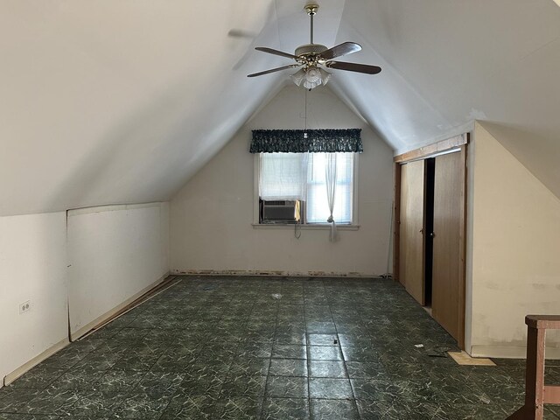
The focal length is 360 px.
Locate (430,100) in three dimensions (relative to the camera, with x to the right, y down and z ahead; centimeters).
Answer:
(136, -100, 327)

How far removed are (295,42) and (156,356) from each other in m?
3.41

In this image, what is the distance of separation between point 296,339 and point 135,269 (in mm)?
2396

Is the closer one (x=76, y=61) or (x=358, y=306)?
(x=76, y=61)

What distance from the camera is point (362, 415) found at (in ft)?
7.35

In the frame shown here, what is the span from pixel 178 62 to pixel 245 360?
2345mm

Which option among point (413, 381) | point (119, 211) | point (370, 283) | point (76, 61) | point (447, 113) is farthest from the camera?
point (370, 283)

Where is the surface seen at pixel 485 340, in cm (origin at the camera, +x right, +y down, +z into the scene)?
(172, 110, 302)

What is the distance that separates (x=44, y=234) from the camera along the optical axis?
298 centimetres

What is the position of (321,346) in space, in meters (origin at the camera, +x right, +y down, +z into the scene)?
(0.37, 1.23, 3.22)

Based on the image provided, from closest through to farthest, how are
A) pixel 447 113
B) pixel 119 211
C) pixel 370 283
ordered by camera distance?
1. pixel 447 113
2. pixel 119 211
3. pixel 370 283

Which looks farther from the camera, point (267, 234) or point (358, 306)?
point (267, 234)

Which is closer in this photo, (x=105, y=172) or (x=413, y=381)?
(x=413, y=381)

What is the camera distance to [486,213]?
9.77 feet

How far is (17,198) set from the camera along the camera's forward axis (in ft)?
8.11

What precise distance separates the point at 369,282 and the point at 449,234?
2107 millimetres

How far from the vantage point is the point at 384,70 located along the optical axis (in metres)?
3.52

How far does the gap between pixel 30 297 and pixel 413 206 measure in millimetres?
4227

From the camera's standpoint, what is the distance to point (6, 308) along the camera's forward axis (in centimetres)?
260

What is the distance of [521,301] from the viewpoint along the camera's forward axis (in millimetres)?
2982

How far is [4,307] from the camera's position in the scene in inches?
102

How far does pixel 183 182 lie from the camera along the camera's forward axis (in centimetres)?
561

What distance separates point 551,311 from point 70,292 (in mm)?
4177
